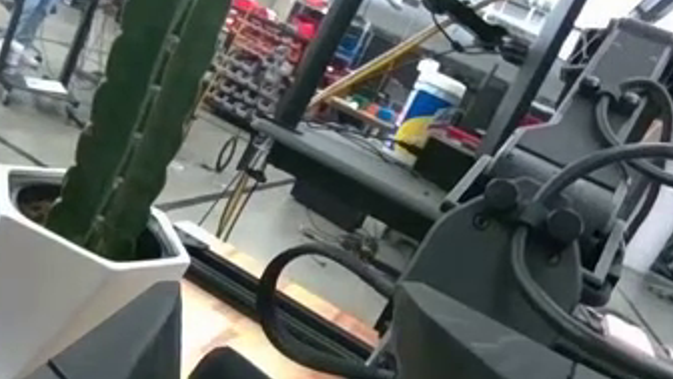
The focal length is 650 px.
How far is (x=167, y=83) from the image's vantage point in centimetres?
38.4

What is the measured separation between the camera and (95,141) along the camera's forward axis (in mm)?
394

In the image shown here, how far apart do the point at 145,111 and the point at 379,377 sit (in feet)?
0.693

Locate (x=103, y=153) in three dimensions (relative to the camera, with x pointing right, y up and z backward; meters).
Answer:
(-0.149, 0.023, -0.395)

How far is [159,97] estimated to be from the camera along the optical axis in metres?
0.385

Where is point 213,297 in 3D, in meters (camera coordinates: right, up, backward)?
(-0.136, -0.118, -0.694)

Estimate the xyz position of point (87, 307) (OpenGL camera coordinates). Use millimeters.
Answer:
(-158, -75, -391)

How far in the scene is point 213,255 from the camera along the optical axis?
0.769 metres

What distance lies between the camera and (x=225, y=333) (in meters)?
0.635

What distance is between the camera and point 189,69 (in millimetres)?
399

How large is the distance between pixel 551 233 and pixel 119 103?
0.859 feet

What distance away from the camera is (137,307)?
0.089m

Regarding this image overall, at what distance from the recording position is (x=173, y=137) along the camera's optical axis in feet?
1.351

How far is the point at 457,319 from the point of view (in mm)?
92
